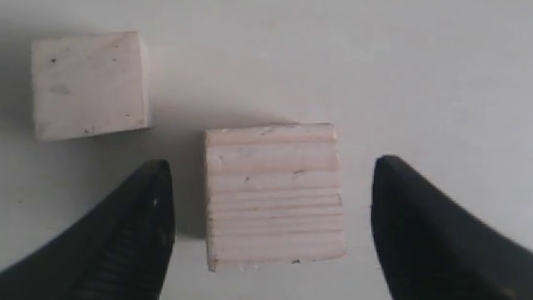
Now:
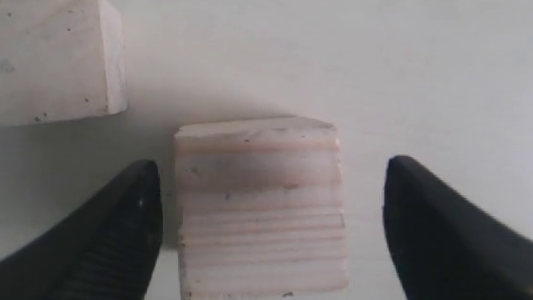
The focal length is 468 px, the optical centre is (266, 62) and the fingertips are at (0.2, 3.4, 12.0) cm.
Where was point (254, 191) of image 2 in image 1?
[269, 174]
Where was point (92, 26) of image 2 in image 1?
[134, 57]
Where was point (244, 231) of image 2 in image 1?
[260, 208]
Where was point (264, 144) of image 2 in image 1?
[276, 137]
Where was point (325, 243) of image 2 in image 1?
[326, 218]
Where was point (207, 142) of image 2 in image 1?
[231, 135]
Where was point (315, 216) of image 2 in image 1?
[318, 196]
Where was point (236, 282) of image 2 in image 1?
[253, 250]
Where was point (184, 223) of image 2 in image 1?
[212, 201]
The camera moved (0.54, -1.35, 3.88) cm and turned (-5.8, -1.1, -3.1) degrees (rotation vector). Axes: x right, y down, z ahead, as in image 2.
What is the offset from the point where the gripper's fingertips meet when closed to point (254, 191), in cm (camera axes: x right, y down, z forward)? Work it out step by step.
Same point in image 1: (269, 174)
Lens distortion: small
Corrected for the turn = (269, 174) rotated by (5.8, 1.1, 3.1) degrees = (273, 125)
Disparity in y = 125 - 191 = -66 px
Pixels from centre = 125 - 62 = 63 px
Depth = (focal length × move down - pixels from centre × move ahead) / disparity = (468 × (-1.35) - 63 × 3.88) / (-66) = (-631.8 - 244.44) / (-66) = -876.24 / (-66) = 13.3 cm
Right of the camera = (x - centre x) × depth / focal length = (254 - 266) × 13.3 / 468 = -0.3 cm
Down from the camera = (y - centre y) × depth / focal length = (191 - 62) × 13.3 / 468 = 3.7 cm
From the fingertips = (right, down, depth) - fingertips = (-0.3, 3.7, 13.3) - (0.2, 3.4, 12.0) = (-0.5, 0.3, 1.3) cm
Between the fingers? maybe
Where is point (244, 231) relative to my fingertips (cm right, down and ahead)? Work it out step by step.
Same point in image 1: (260, 208)
Lens distortion: small
Corrected for the turn = (260, 208) rotated by (5.8, 1.1, 3.1) degrees = (263, 157)
Disparity in y = 157 - 231 = -74 px
Pixels from centre = 157 - 62 = 95 px
Depth = (focal length × move down - pixels from centre × move ahead) / disparity = (468 × (-1.35) - 95 × 3.88) / (-74) = (-631.8 - 368.6) / (-74) = -1000.4 / (-74) = 13.5 cm
Right of the camera = (x - centre x) × depth / focal length = (244 - 266) × 13.5 / 468 = -0.6 cm
Down from the camera = (y - centre y) × depth / focal length = (231 - 62) × 13.5 / 468 = 4.9 cm
From the fingertips = (right, down, depth) - fingertips = (-0.6, 4.9, 13.5) - (0.2, 3.4, 12.0) = (-0.8, 1.5, 1.5) cm
Between the fingers? no
